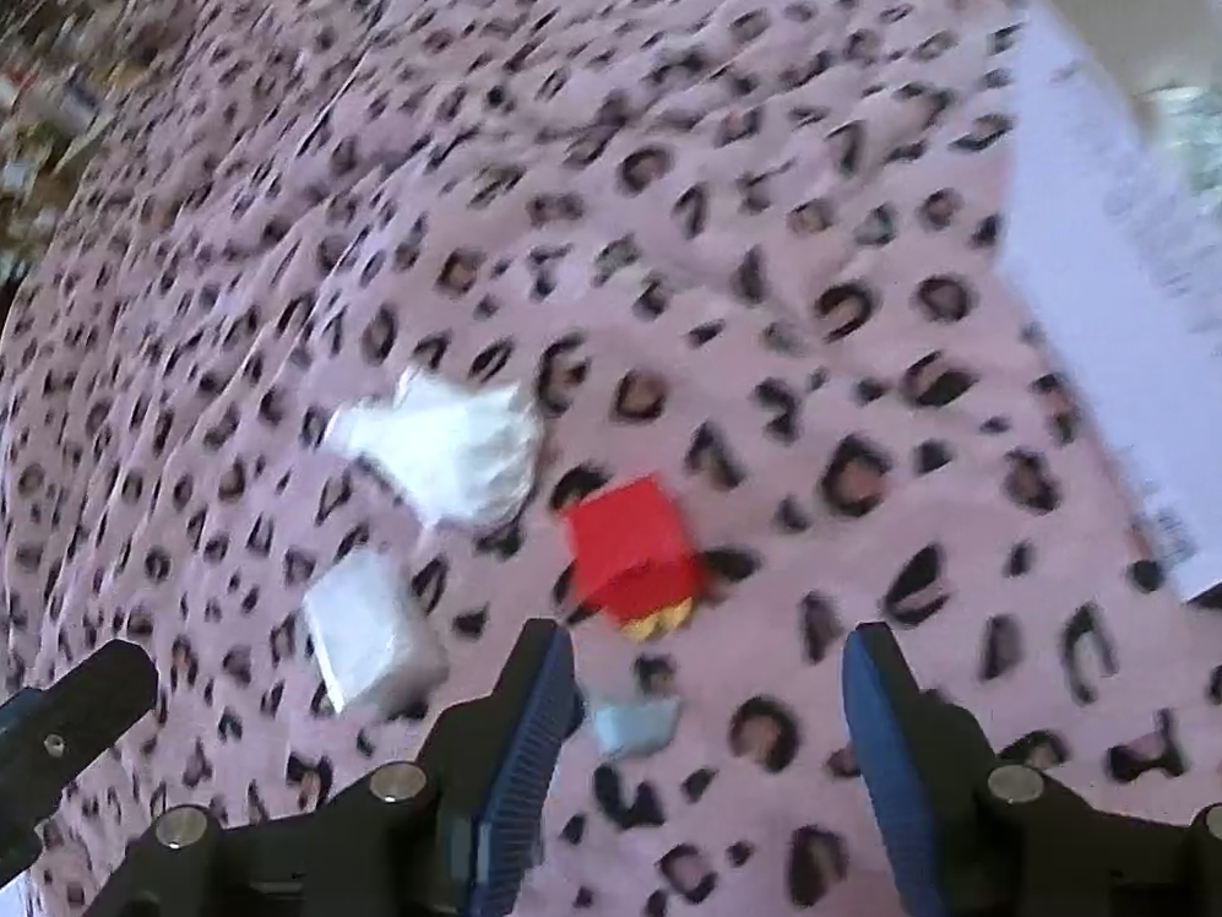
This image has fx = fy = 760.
A gripper closing on the small red box needs an opening of about 56 mm.
The pink spotted bedspread at (489, 97) and the small red box at (640, 566) sit about 398 mm from each other.
